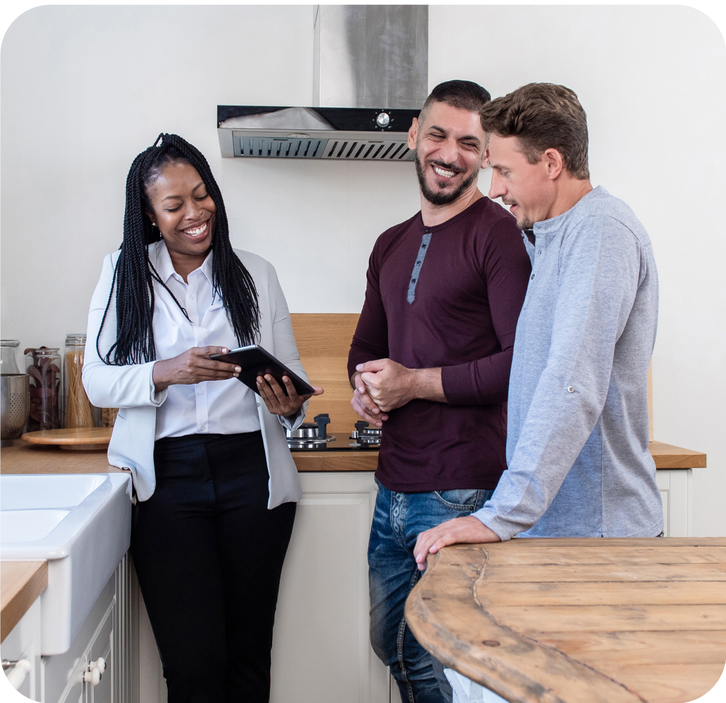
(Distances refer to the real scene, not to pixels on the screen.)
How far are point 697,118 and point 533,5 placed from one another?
2.34 ft

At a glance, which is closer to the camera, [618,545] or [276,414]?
[618,545]

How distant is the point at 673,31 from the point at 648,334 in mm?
1935

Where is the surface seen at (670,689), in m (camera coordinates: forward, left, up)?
(0.56, -0.25, -0.28)

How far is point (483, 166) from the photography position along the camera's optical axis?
4.85 feet

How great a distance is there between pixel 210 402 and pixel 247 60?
132 centimetres

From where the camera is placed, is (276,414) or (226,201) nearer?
(276,414)

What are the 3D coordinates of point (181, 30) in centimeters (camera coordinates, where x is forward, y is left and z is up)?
(225, 60, 106)

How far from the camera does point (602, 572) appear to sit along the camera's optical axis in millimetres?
828

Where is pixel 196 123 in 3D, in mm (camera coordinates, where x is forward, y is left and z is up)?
(2258, 554, 759)

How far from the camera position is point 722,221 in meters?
2.45

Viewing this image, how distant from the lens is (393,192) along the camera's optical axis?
2.37m

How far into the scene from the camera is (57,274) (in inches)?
86.8

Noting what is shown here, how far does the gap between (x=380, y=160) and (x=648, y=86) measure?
39.6 inches

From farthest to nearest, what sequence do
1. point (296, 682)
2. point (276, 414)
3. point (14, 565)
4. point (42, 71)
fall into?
1. point (42, 71)
2. point (296, 682)
3. point (276, 414)
4. point (14, 565)

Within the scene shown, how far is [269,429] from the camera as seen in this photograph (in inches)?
61.7

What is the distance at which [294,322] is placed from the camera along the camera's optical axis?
2.32 meters

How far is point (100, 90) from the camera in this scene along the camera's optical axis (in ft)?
7.25

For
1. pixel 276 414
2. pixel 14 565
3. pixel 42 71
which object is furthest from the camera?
pixel 42 71

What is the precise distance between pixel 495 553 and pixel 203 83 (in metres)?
1.92

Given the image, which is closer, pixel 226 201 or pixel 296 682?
pixel 296 682

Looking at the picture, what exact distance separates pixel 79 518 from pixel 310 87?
66.5 inches

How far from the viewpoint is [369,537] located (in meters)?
1.65
